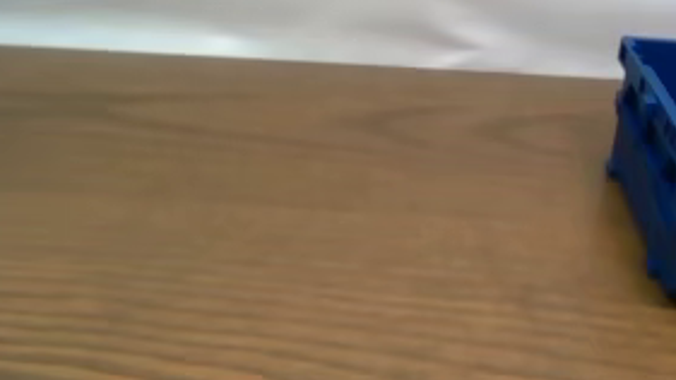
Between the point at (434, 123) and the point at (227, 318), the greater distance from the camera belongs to the point at (434, 123).
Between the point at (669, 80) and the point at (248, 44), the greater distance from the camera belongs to the point at (248, 44).
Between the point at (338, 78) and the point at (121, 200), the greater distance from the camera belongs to the point at (338, 78).
